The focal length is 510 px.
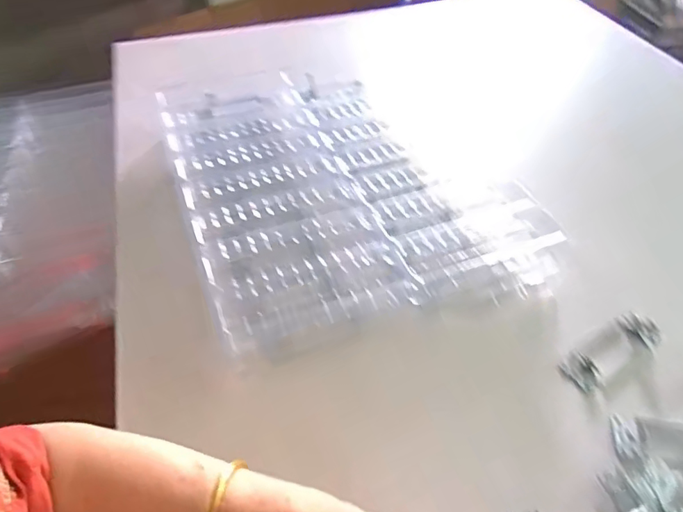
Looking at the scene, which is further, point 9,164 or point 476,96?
point 476,96

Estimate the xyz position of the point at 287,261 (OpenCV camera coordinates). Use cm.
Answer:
(-5.1, 0.5, 48.4)

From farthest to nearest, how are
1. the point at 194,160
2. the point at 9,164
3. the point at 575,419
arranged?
the point at 9,164 > the point at 194,160 > the point at 575,419

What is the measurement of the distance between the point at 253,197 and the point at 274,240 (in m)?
0.074

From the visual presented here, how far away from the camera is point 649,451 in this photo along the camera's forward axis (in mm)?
397

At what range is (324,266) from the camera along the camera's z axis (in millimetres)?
481

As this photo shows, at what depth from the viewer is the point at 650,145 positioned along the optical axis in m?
0.959

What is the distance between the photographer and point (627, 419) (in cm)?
41.5

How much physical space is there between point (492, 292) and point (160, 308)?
0.315 meters

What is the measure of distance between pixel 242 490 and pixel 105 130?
688 mm

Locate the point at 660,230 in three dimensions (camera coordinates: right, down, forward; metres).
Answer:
(0.624, -0.050, 0.993)

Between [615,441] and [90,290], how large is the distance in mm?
642

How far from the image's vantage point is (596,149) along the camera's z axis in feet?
3.350

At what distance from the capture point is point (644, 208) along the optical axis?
39.39 inches

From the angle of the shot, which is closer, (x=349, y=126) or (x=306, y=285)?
(x=306, y=285)

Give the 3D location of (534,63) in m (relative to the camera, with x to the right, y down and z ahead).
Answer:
(0.386, -0.385, 1.014)

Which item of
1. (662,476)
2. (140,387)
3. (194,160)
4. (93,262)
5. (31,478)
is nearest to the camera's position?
(31,478)

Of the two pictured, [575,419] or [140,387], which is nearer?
[575,419]

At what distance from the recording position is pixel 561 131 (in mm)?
1057

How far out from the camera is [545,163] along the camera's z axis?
43.20 inches

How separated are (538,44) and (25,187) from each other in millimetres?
939

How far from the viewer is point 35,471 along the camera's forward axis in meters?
0.305

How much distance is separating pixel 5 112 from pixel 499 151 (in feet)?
3.089
